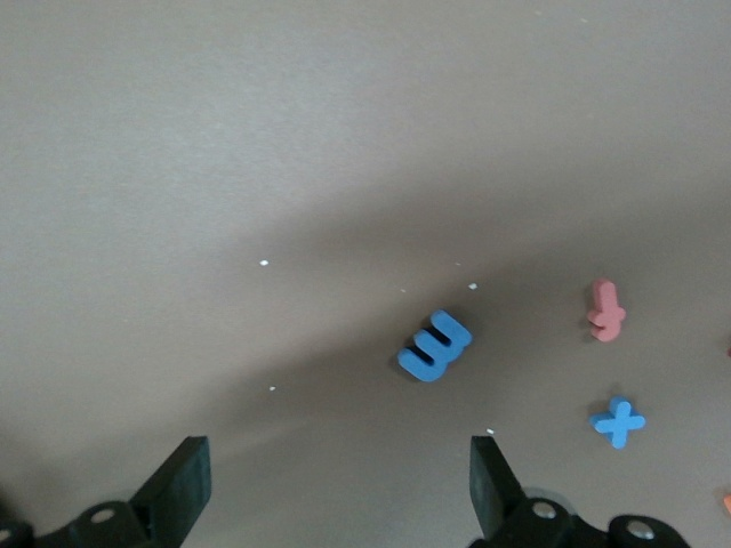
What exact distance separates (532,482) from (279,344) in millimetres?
172

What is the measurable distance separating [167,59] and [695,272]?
292 millimetres

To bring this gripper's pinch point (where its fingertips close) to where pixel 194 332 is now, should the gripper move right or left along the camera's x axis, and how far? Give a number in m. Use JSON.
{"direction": "left", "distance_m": 0.080}

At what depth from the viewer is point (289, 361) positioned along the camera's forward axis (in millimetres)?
235

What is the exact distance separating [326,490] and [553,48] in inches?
10.33

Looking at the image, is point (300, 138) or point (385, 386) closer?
point (300, 138)

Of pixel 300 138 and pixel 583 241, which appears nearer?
pixel 300 138

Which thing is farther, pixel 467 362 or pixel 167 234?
pixel 467 362

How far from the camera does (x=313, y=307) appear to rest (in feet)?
0.754

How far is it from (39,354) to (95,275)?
5.2 cm

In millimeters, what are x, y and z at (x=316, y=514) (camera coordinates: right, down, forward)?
(-30, 137, 256)

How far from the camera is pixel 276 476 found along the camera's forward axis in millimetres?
249

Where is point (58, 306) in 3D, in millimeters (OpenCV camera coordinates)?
(-155, 14, 220)

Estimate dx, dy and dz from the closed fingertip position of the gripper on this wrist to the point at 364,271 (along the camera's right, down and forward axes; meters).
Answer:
(0.008, -0.066, 0.064)

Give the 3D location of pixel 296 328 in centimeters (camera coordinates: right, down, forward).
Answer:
(-3.8, 2.6, 23.1)

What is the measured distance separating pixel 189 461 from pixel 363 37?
19.0 cm

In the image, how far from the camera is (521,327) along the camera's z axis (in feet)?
0.792

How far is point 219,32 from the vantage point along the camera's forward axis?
0.199 metres

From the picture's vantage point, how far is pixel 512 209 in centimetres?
22.7

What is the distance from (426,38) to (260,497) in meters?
0.257

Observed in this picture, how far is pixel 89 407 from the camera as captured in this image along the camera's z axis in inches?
9.13

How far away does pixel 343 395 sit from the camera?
241 mm

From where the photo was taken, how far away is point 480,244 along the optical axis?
0.230 m

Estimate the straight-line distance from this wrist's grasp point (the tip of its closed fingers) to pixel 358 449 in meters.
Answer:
0.091

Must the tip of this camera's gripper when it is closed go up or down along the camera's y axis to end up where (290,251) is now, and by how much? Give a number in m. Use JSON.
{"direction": "up", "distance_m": 0.076}
